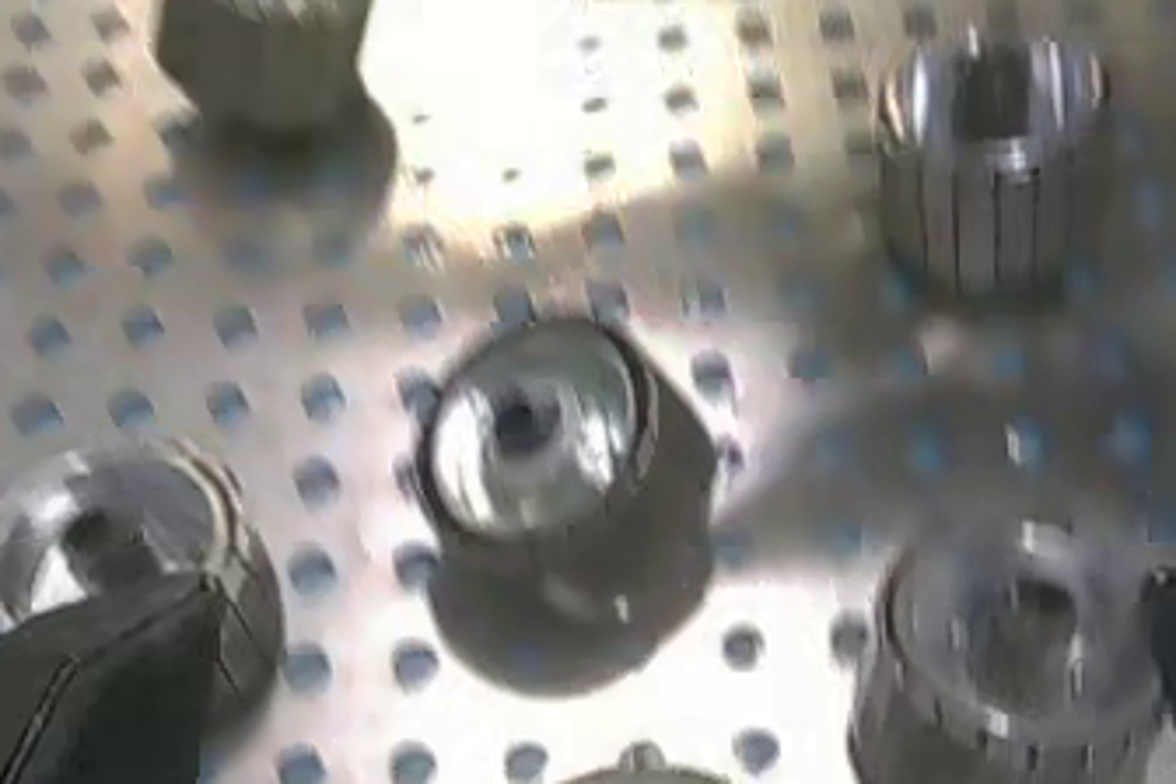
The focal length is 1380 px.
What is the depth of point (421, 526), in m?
0.197
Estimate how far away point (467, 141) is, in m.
0.234
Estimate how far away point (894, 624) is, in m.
0.162
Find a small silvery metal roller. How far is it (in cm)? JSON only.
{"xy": [992, 124], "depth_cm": 20.8}
